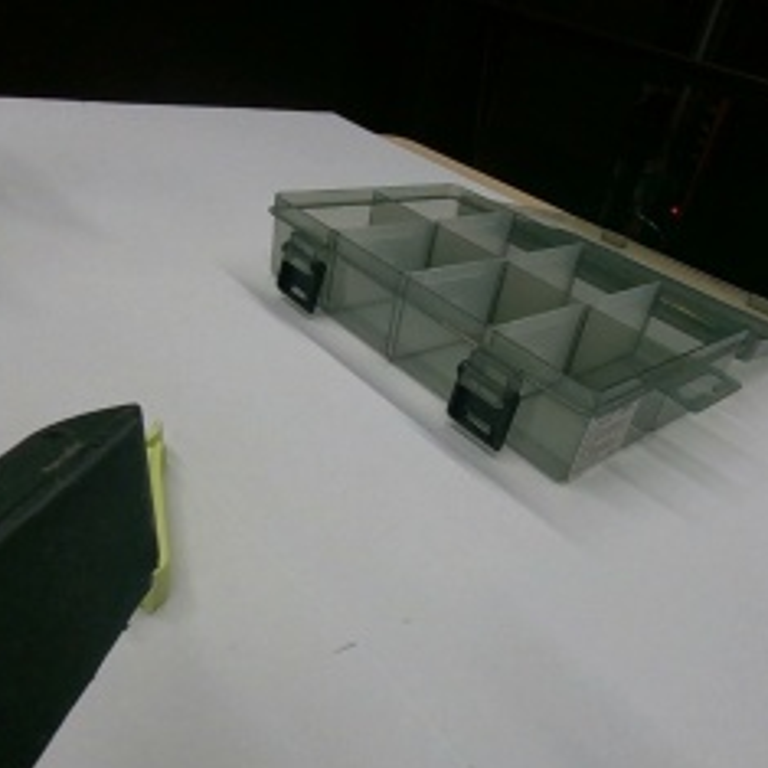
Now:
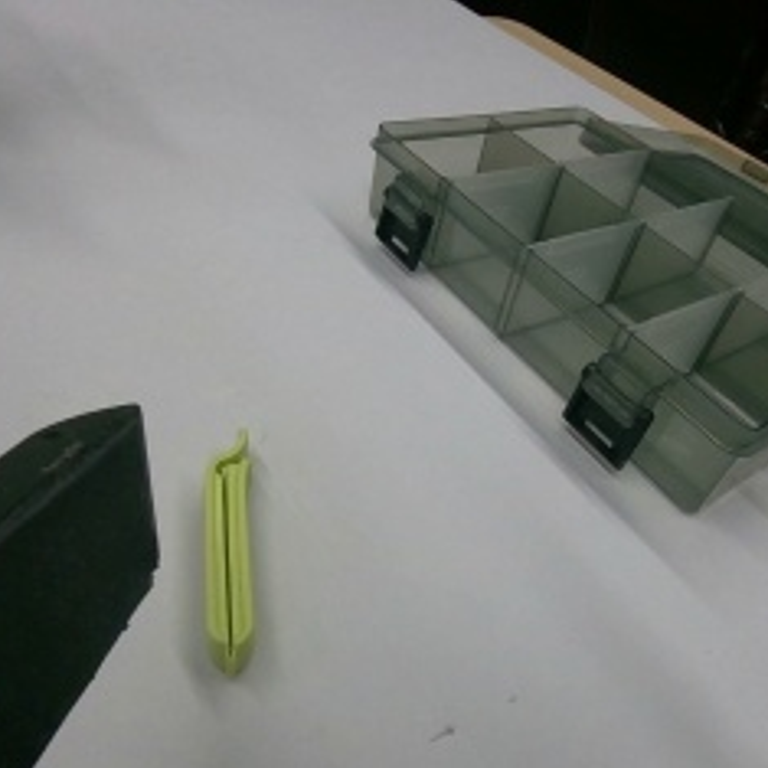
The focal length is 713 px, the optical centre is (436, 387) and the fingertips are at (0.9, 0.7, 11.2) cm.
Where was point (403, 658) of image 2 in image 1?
[308, 594]
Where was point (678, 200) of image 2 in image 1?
[536, 249]
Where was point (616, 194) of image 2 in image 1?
[487, 245]
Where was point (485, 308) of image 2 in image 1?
[376, 339]
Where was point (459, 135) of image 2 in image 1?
[349, 205]
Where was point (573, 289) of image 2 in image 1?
[446, 303]
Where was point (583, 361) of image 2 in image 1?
[458, 361]
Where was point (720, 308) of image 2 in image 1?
[575, 319]
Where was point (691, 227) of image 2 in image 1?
[550, 267]
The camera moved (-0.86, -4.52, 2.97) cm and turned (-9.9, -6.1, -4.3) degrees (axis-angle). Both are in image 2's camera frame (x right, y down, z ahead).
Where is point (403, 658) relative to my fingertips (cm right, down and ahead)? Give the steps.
In image 1: (308, 594)
Lens distortion: small
Without the rotation = (308, 594) rotated by (9.9, 6.1, 4.3) degrees = (378, 457)
Disparity in y = 457 - 658 = -201 px
Pixels from centre = 457 - 387 = 70 px
Depth = (focal length * move down - pixels from centre * move ahead) / disparity = (713 * (-4.52) - 70 * 2.97) / (-201) = (-3222.76 - 207.9) / (-201) = -3430.66 / (-201) = 17.1 cm
Right of the camera = (x - centre x) * depth / focal length = (403 - 436) * 17.1 / 713 = -0.8 cm
Down from the camera = (y - centre y) * depth / focal length = (658 - 387) * 17.1 / 713 = 6.5 cm
From the fingertips = (right, down, depth) - fingertips = (-0.8, 6.5, 17.1) - (0.9, 0.7, 11.2) = (-1.7, 5.8, 5.9) cm
Would the fingertips close on that exact spot? no
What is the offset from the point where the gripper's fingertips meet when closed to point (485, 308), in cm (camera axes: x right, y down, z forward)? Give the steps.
In image 1: (376, 339)
Lens distortion: small
Without the rotation = (376, 339) rotated by (9.9, 6.1, 4.3) degrees = (460, 211)
Disparity in y = 211 - 308 = -97 px
Pixels from centre = 211 - 387 = -176 px
Depth = (focal length * move down - pixels from centre * move ahead) / disparity = (713 * (-4.52) - (-176) * 2.97) / (-97) = (-3222.76 - (-522.72)) / (-97) = -2700.04 / (-97) = 27.8 cm
Right of the camera = (x - centre x) * depth / focal length = (485 - 436) * 27.8 / 713 = 1.9 cm
Down from the camera = (y - centre y) * depth / focal length = (308 - 387) * 27.8 / 713 = -3.1 cm
From the fingertips = (right, down, depth) - fingertips = (1.9, -3.1, 27.8) - (0.9, 0.7, 11.2) = (1.0, -3.8, 16.6) cm
Would the fingertips close on that exact spot? no
